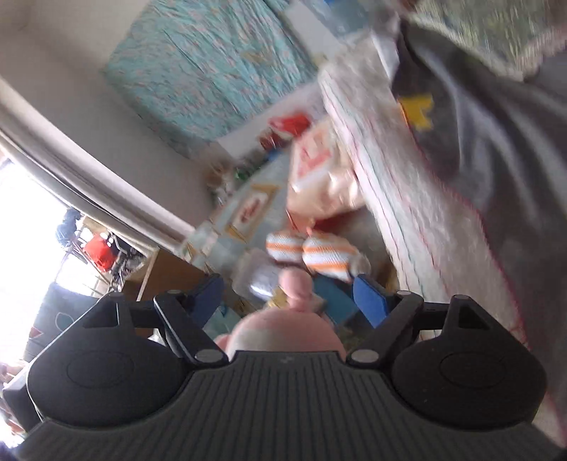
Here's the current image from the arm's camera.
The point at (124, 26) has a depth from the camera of 127.7 cm.
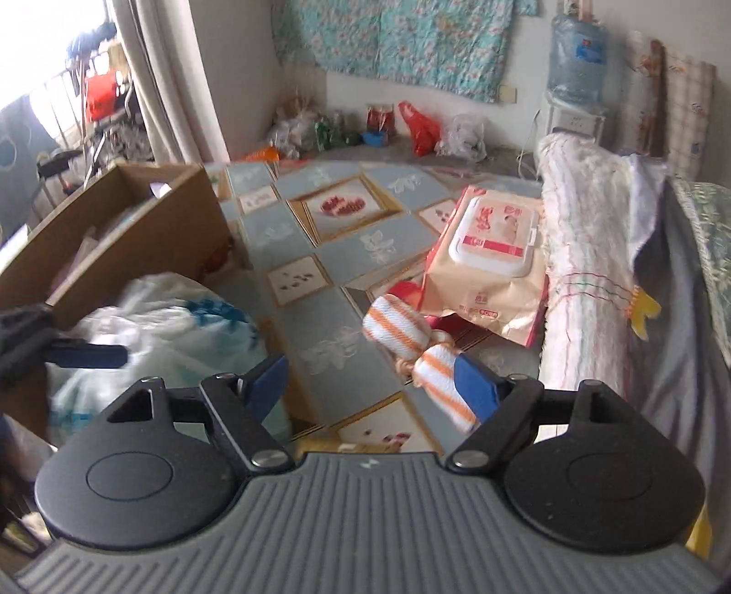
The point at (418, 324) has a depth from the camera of 27.3 cm.
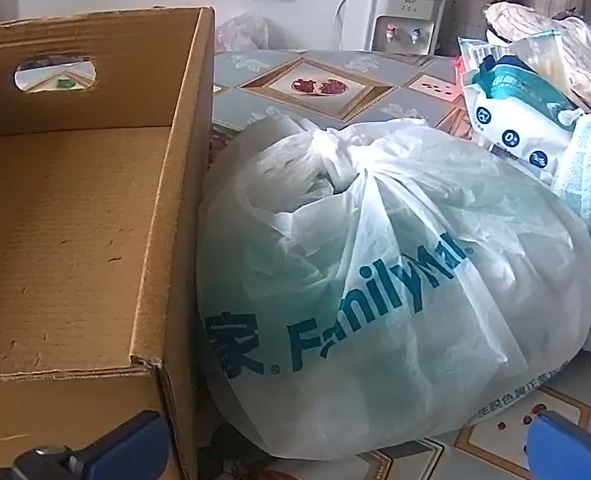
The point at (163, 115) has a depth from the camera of 49.0 cm.
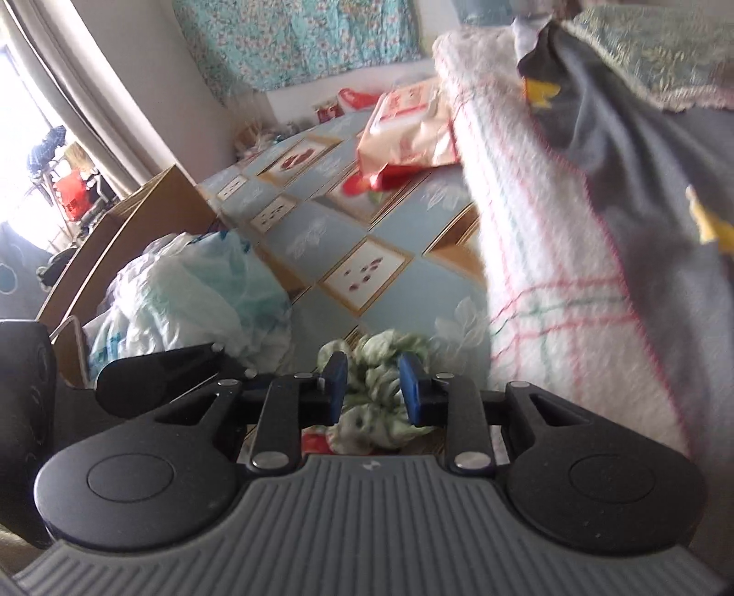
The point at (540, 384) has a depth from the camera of 13.4 cm.
